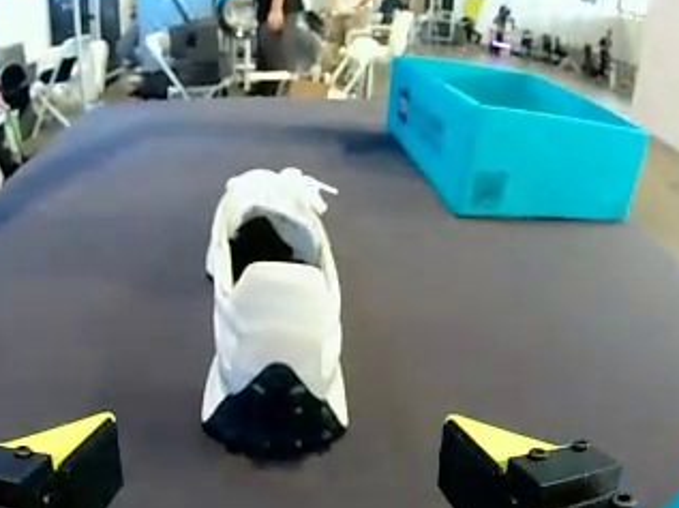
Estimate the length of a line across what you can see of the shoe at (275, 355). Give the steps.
Physical size ≈ 18.6 cm
Edges: (275, 172), (275, 459)
Apparent size = 459 − 172 = 287 px
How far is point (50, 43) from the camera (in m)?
3.760
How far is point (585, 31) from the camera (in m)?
4.501
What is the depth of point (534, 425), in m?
0.266
